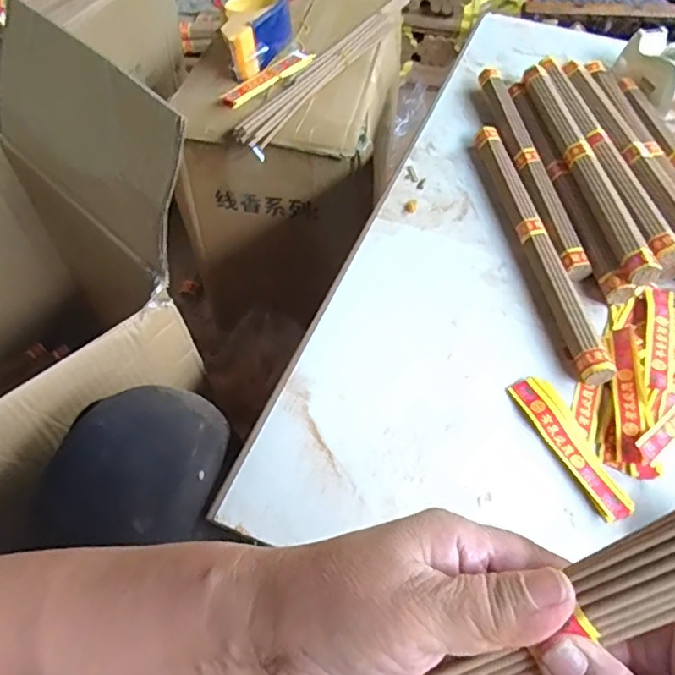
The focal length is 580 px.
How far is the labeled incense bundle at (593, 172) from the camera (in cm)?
59.0
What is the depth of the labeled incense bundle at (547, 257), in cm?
55.1
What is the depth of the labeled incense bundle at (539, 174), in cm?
61.8
